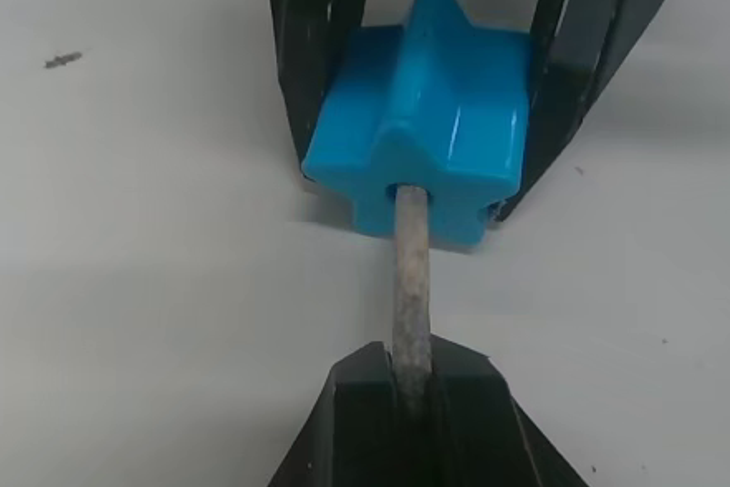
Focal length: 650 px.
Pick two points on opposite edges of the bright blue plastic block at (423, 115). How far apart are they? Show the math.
Actual size ≈ 3.2 cm
Edge pixels: (337, 79), (520, 156)
Size in pixels = √((520 − 337)² + (156 − 79)²) = 199 px
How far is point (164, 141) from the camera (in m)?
0.13
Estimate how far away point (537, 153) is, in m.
0.10
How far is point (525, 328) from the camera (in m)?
0.11
